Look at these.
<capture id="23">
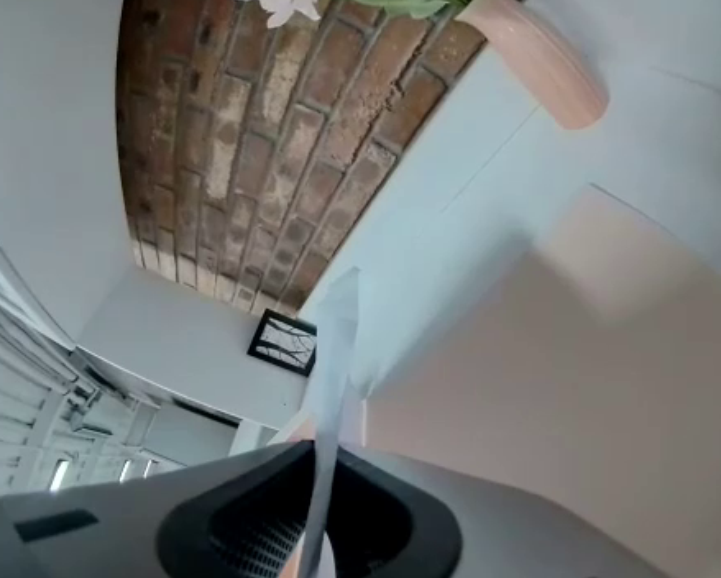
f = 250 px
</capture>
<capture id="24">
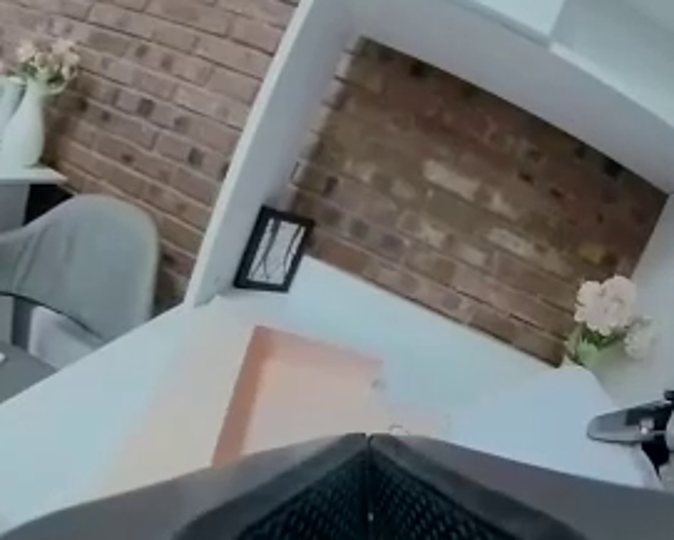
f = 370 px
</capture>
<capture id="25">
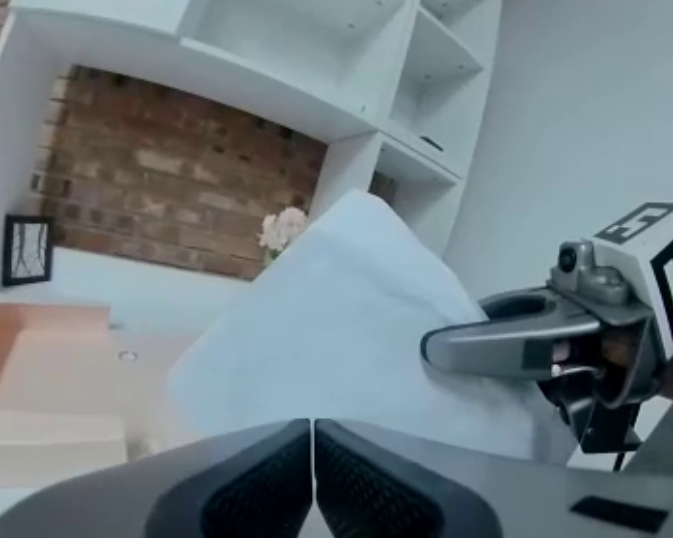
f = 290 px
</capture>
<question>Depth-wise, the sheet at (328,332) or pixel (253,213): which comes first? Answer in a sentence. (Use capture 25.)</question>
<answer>The sheet at (328,332) and pixel (253,213) differ in depth, and the closer of them is the sheet at (328,332).</answer>
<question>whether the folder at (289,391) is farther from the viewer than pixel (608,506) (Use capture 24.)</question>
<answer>Yes</answer>
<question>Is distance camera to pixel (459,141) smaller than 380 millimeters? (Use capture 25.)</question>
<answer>No</answer>
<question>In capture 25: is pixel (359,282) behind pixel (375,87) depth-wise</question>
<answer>No</answer>
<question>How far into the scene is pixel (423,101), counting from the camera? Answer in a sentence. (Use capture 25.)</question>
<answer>The depth of pixel (423,101) is 861 millimeters.</answer>
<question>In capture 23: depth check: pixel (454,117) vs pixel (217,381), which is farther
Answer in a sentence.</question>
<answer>Between pixel (454,117) and pixel (217,381), the object deeper in the scene is pixel (217,381).</answer>
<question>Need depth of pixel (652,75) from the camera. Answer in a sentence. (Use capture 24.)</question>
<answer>From the lens, pixel (652,75) is about 544 millimeters away.</answer>
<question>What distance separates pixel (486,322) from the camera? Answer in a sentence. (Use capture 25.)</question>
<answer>By my estimate, pixel (486,322) is 172 millimeters from the camera.</answer>
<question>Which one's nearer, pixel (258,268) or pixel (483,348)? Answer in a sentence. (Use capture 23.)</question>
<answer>Of pixel (258,268) and pixel (483,348), the shallower in depth is pixel (483,348).</answer>
